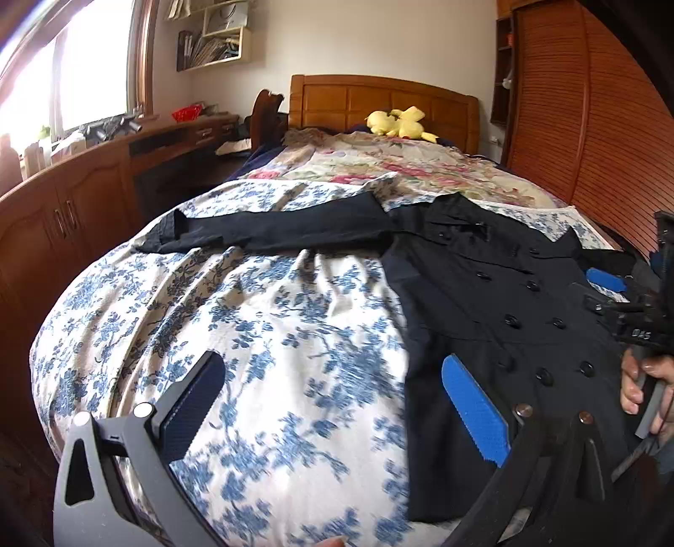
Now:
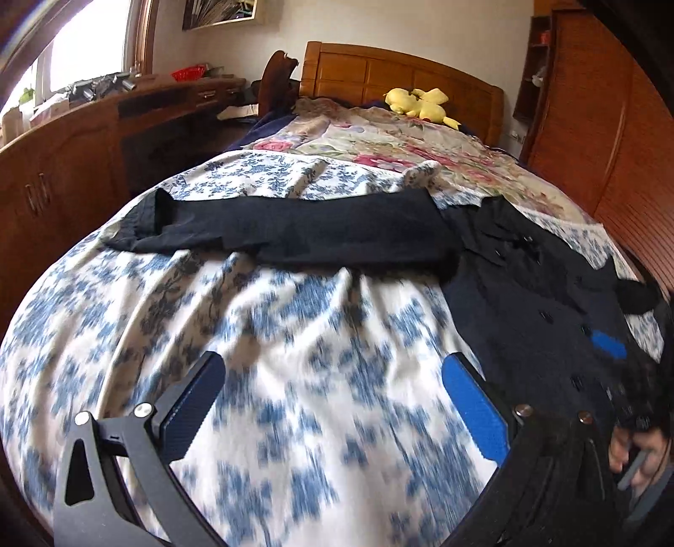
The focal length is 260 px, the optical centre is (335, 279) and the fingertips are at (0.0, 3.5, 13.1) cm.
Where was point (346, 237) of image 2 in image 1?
[310, 230]
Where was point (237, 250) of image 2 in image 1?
[232, 245]
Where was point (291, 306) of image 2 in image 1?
[266, 273]
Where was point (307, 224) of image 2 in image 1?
[282, 224]
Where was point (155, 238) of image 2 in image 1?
[175, 242]
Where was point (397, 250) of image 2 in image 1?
[345, 234]
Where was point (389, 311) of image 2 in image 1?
[335, 274]
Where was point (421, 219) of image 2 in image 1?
[368, 215]
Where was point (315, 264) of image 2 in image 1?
[285, 249]
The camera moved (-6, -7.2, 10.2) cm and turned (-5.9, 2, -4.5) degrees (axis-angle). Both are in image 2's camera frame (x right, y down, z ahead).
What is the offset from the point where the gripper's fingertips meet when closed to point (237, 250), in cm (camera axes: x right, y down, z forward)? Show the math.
Same point in image 1: (232, 245)
Lens distortion: too large to triangulate
Depth ≈ 25.3 cm
Right of the camera ≈ -10.2 cm
Down from the camera ≈ -3.0 cm
From the fingertips = (right, down, depth) - fingertips = (-10.2, -3.0, 25.3) - (0.0, 3.5, 13.1) = (-10.2, -6.5, 12.2) cm
Would the fingertips close on that exact spot? no
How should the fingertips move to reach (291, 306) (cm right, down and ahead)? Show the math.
Same point in image 1: (266, 273)
Lens distortion: small
Corrected for the turn = (266, 273) rotated by (5.9, -2, 4.5) degrees = (257, 240)
Disparity in y = 240 - 306 = -66 px
Pixels from centre = 240 - 279 = -39 px
Depth = (focal length × move down - pixels from centre × move ahead) / disparity = (260 × (-7.2) - (-39) × 10.2) / (-66) = (-1872 - (-397.8)) / (-66) = -1474.2 / (-66) = 22.3 cm
Right of the camera = (x - centre x) × depth / focal length = (291 - 335) × 22.3 / 260 = -3.8 cm
Down from the camera = (y - centre y) × depth / focal length = (306 - 279) × 22.3 / 260 = 2.3 cm
From the fingertips = (right, down, depth) - fingertips = (-3.8, 2.3, 22.3) - (0.0, 3.5, 13.1) = (-3.8, -1.2, 9.2) cm
Would the fingertips close on that exact spot? no
